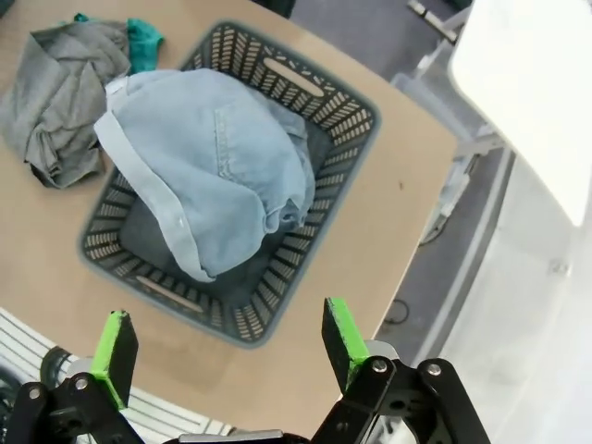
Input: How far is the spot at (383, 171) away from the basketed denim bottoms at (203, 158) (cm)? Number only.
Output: 29.8
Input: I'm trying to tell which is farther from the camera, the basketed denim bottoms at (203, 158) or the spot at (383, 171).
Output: spot at (383, 171)
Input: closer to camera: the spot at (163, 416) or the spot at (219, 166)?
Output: spot at (219, 166)
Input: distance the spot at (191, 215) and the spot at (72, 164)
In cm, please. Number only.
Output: 22.9
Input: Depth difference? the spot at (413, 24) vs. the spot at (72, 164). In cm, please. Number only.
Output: 114.5
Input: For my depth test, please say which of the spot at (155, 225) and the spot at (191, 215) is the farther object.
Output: spot at (155, 225)
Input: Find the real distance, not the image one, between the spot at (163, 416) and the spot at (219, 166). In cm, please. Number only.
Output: 46.6
